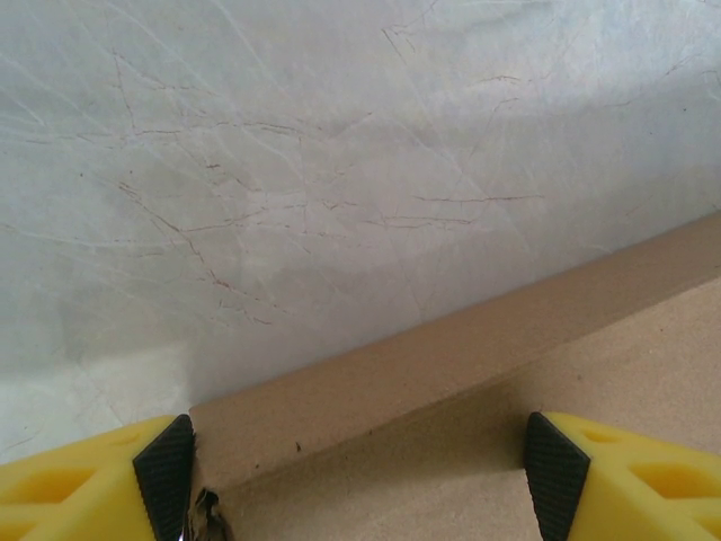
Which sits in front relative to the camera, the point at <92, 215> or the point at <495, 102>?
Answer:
The point at <92, 215>
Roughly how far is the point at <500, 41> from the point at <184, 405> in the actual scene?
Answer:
5.4in
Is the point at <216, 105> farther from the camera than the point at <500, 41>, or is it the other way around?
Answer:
The point at <500, 41>
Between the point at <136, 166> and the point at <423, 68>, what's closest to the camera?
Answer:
The point at <136, 166>
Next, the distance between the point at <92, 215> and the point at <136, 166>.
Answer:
0.6in
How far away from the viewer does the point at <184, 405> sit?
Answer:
4.6in
